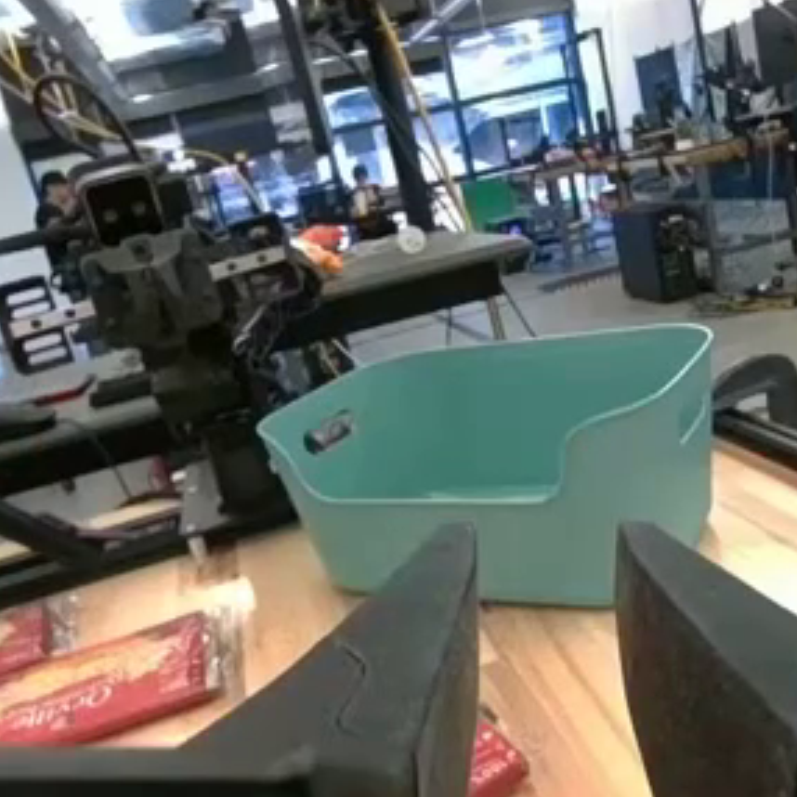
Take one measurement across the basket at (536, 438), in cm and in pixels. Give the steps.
Real size: about 24.9 cm
Opposite edges: (295, 499), (708, 458)
Size in pixels = sqrt((708 - 295)^2 + (499 - 458)^2) = 415 px
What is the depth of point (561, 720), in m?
0.416
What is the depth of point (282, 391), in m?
0.753
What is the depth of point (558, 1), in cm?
527.1
